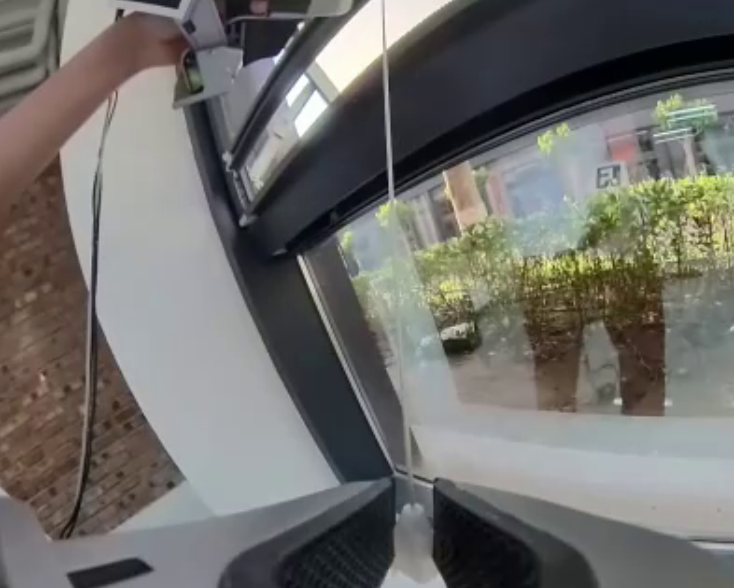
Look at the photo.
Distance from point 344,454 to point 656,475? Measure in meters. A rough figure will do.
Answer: I get 0.69 meters.
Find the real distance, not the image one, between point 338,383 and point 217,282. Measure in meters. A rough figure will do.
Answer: I get 0.31 meters.
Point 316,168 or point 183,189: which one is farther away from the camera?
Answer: It would be point 183,189.
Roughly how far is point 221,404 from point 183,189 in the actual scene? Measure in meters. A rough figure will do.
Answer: Best guess: 0.40 meters.
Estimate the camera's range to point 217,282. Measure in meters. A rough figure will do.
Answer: Approximately 0.51 meters.
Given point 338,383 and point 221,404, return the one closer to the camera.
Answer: The closer one is point 221,404.
